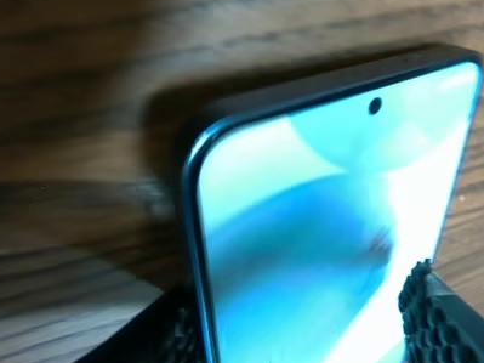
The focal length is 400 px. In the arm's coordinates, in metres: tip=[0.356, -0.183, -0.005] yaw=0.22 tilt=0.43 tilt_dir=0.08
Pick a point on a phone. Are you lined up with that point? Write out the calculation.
Phone: pixel (322, 153)
Where the gripper would land: (288, 291)
Error right in the picture: about 0.006 m
Error up in the picture: about 0.039 m
Picture right, in the arm's axes = (cos(yaw), sin(yaw)) = (cos(0.22), sin(0.22)) = (0.976, 0.218)
Picture up, in the arm's axes = (-sin(yaw), cos(yaw)) = (-0.218, 0.976)
Move = error right * picture right + error up * picture up = 0.006 * (0.976, 0.218) + 0.039 * (-0.218, 0.976) = (-0.003, 0.039) m
Goal = tip + move = (0.356, -0.183) + (-0.003, 0.039) = (0.353, -0.144) m
Distance to move = sqrt((-0.003)^2 + 0.039^2) = 0.039 m
Lined up (within 0.02 m)? 0.039 >= 0.02, so no
